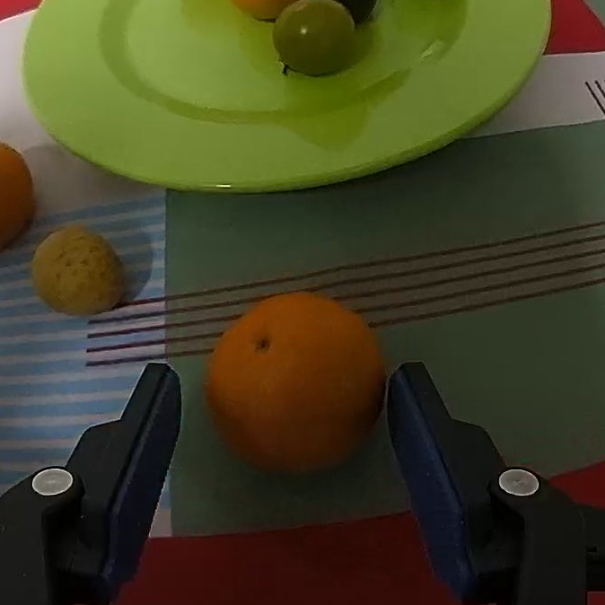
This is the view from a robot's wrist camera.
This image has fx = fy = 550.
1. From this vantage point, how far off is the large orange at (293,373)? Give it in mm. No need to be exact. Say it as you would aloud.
one hundred eight millimetres
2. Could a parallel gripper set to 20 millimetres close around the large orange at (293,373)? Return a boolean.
false
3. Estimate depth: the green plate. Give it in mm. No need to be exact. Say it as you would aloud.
two hundred two millimetres
